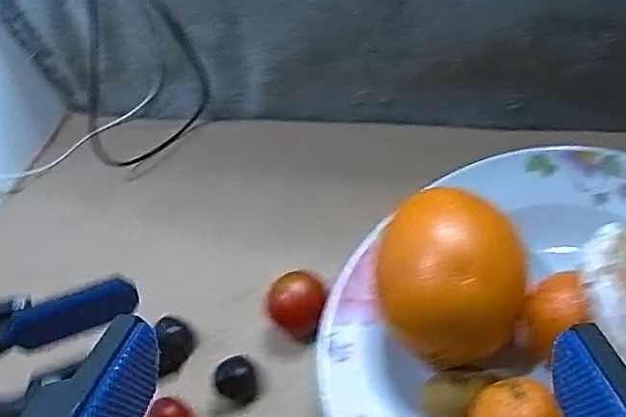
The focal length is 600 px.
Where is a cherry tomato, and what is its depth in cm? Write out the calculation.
Location: (296, 302)
Edges: (285, 331), (305, 271)
Size in the image = √((305 − 285)² + (331 − 271)²) = 63 px
True size ≈ 3.1 cm
Depth = focal length × true size ÷ size in the image = 600 × 3.1 ÷ 63 = 29.5 cm
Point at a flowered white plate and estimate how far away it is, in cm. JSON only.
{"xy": [558, 198], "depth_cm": 26.6}
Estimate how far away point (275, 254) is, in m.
0.339
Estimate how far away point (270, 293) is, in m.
0.289
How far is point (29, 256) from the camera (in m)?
0.444
